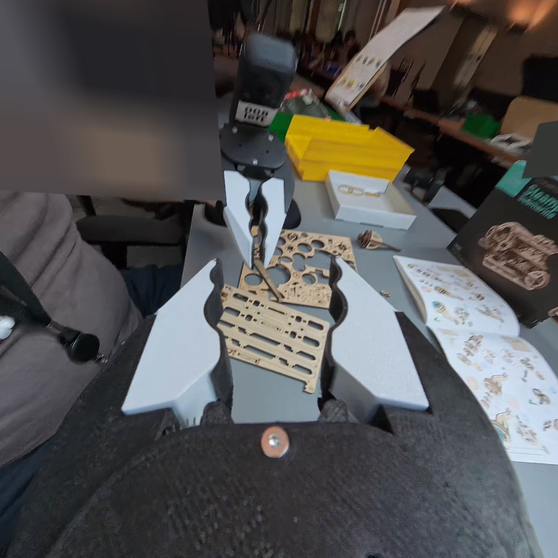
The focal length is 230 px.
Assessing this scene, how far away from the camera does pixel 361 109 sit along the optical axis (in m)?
3.441

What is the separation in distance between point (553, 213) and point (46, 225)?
0.651m

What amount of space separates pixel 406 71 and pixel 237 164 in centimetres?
549.9

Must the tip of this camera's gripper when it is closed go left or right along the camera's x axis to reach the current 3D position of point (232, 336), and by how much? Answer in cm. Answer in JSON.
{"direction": "left", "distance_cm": 5.1}

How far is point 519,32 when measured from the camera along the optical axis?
413.1 cm

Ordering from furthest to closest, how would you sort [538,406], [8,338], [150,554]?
1. [538,406]
2. [8,338]
3. [150,554]

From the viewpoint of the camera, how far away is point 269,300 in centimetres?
30.8

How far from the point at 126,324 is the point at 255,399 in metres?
0.265

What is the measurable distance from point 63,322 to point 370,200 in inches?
24.79

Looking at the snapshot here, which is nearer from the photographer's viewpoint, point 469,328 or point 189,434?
point 189,434

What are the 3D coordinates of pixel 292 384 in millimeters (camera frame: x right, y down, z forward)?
(14, 109, 242)

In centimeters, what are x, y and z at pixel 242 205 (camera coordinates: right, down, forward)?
(-3.7, -7.4, 23.4)

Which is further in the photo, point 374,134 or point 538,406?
point 374,134

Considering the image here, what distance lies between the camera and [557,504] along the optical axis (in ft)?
0.666

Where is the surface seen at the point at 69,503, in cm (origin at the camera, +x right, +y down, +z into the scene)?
(-4.0, 4.3, 4.5)

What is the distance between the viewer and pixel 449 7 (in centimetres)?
486.8

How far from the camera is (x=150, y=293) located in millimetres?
445

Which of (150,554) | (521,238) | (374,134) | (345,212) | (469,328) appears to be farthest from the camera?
(374,134)

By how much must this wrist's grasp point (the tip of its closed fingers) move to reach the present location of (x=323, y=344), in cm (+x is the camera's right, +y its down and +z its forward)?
(5.4, 9.1, 12.2)

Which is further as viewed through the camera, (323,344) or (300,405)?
(323,344)

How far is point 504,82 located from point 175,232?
6.882 meters

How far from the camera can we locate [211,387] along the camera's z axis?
2.75 inches

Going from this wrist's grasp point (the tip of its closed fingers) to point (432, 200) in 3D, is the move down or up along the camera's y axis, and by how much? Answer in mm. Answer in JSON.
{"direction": "up", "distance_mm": 201}

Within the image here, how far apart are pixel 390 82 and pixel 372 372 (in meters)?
5.299

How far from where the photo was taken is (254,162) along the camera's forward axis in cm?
24.9

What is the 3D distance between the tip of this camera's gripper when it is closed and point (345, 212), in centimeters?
38.4

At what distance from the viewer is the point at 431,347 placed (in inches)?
3.01
